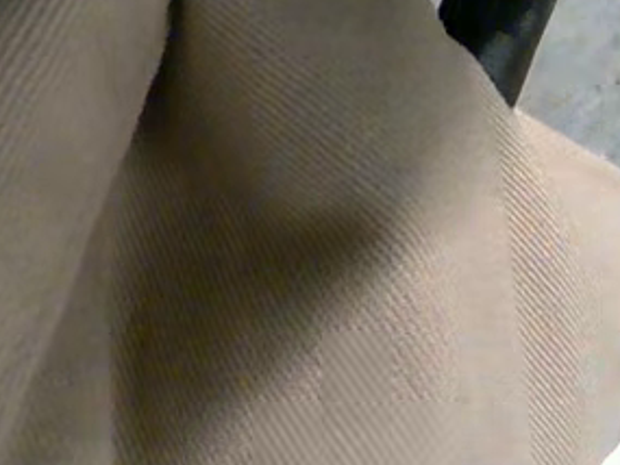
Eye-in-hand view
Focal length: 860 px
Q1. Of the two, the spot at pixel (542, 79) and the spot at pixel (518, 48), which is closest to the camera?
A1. spot at pixel (518, 48)

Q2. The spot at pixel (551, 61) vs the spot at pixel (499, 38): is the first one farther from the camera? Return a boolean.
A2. true

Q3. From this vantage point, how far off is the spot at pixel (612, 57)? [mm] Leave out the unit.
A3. 576

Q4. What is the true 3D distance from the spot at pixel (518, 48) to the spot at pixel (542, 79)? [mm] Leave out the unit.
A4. 503

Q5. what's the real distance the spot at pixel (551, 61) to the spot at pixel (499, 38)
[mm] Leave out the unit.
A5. 504

